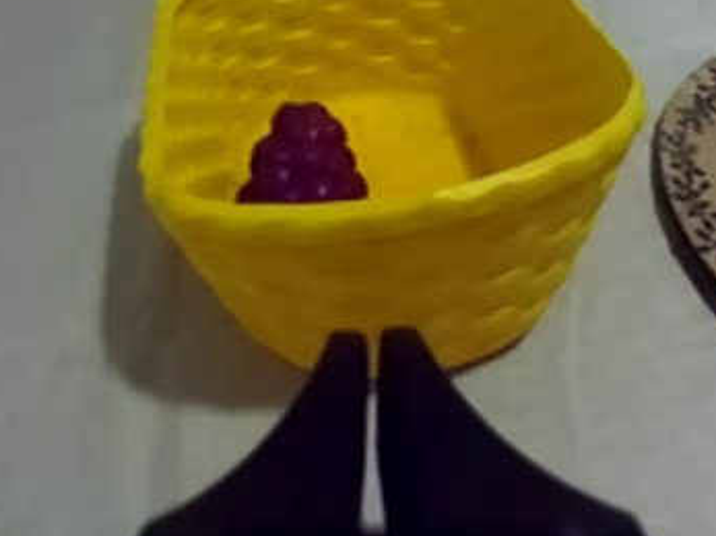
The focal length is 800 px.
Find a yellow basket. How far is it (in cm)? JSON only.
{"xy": [405, 21], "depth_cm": 45.7}
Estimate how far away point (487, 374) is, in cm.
33.4
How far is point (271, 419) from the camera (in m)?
0.322
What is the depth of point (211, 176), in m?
0.382
